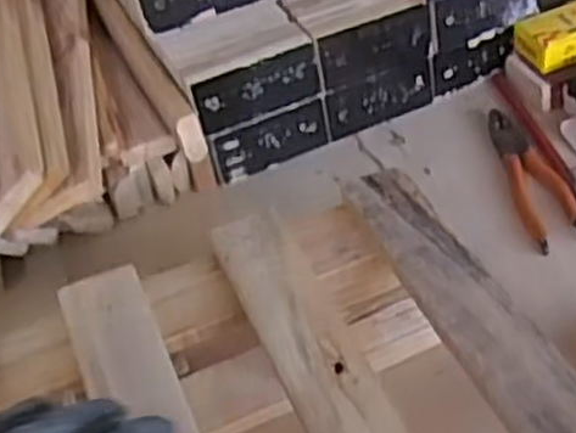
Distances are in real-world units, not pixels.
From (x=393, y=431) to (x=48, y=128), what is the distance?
0.438 metres

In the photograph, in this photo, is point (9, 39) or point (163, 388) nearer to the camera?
point (163, 388)

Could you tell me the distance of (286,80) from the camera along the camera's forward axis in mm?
831

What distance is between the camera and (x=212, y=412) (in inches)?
26.38

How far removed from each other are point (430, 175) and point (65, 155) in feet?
1.051

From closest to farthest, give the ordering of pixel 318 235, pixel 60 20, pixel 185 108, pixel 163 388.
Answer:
pixel 163 388, pixel 318 235, pixel 185 108, pixel 60 20

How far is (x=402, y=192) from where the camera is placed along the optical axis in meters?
0.618

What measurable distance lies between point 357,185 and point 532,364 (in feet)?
0.638

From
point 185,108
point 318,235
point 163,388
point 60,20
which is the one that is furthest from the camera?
point 60,20

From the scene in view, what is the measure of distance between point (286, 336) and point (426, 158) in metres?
0.364

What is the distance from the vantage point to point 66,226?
830mm

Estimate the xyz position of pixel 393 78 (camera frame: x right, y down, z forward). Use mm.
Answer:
(104, -135, 874)

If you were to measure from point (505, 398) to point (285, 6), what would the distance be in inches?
20.00

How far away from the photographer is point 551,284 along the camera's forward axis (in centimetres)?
71.7

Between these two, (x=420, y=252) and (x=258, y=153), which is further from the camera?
(x=258, y=153)

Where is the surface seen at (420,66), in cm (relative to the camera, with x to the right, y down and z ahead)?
(13.1, -14.8, 87.6)

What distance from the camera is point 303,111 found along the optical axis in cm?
86.2

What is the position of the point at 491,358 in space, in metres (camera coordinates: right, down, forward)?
(0.115, 0.081, 0.496)

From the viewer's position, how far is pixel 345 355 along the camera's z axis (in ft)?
1.711

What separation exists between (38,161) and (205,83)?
15.6cm

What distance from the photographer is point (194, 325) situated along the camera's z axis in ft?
1.941

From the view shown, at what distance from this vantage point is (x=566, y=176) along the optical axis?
2.576 feet

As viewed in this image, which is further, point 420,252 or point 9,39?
point 9,39
